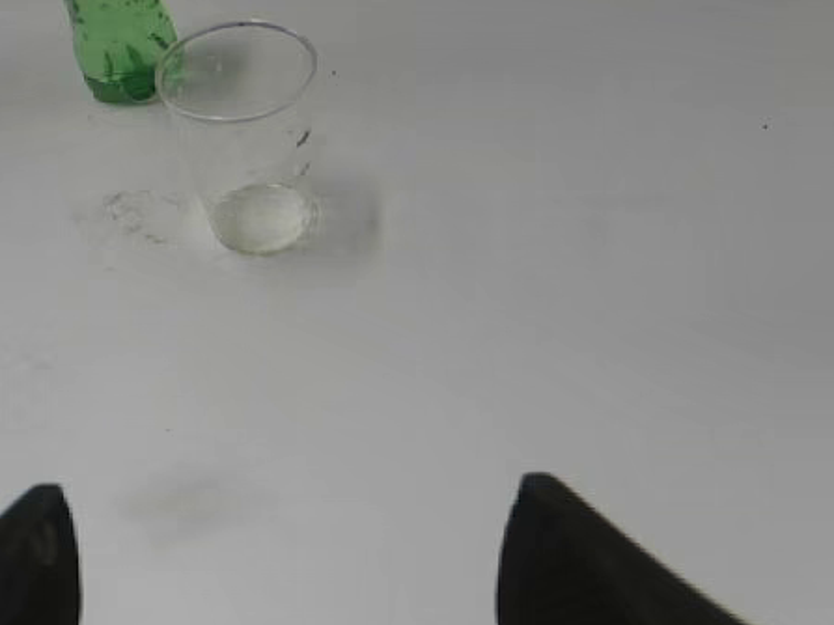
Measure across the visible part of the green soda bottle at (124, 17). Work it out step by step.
Physical size ≈ 5.2 cm
Edges: (73, 33), (162, 7)
Size in the image = sqrt((162 - 73)^2 + (33 - 7)^2) = 93 px
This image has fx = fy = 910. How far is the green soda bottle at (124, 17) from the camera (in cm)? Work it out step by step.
Distance = focal length * physical size / size in the image = 910 * 5.2 / 93 = 50.9 cm
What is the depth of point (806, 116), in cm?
49.1
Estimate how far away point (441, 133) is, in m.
0.506
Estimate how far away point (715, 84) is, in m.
0.511
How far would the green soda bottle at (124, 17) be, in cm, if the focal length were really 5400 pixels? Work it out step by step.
Distance = focal length * physical size / size in the image = 5400 * 5.2 / 93 = 301.9 cm
